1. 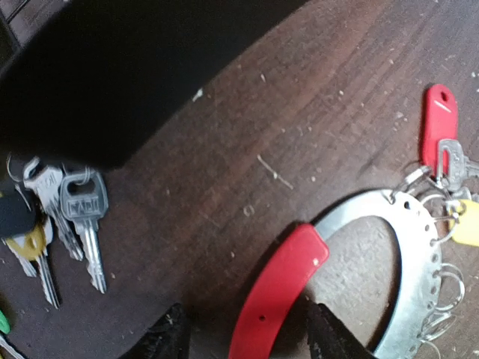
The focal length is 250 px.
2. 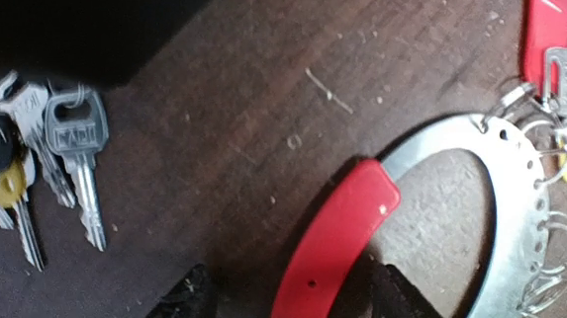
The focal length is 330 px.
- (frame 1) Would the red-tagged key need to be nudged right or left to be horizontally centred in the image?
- left
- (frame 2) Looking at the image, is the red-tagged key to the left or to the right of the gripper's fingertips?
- right
